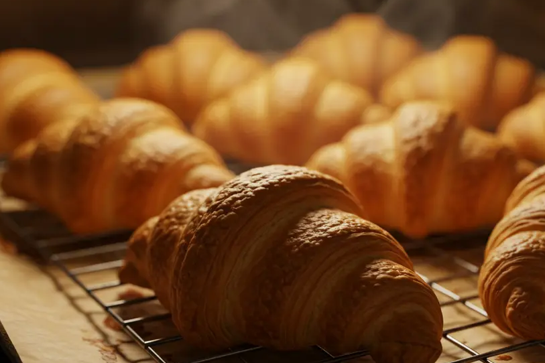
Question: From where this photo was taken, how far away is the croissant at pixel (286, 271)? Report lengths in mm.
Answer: 556 mm

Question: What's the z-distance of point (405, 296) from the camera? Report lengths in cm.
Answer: 55.0 cm

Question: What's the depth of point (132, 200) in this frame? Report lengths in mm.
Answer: 705 mm

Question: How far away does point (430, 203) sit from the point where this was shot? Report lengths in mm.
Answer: 690 mm

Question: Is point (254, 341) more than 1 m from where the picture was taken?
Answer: nope

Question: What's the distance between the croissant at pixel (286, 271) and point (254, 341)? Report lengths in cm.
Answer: 3.2 cm

